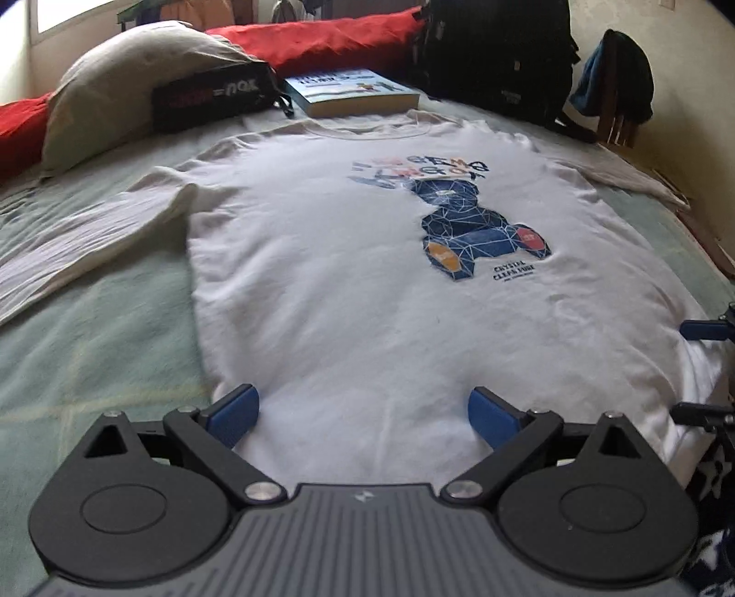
Estimate how far from the lens the surface at <187, 217> is. I need it in centimetres. Reply in plain English.
The surface at <187, 217> sits about 22.6 centimetres away.
In this image, which is closer: the surface at <91, 233> or the white long-sleeved shirt at <343, 285>? Reply in plain English.
Closer: the white long-sleeved shirt at <343, 285>
How much more distant than the green bed cover at <92, 330> is the surface at <106, 263>? I need it in centimetres. Reply in plain English.
The gap is 4.0 centimetres.
How far is the surface at <428, 411> from where the picture was taken? I need it in centimetres. Reply in plain English.
Depth: 14.5 centimetres.
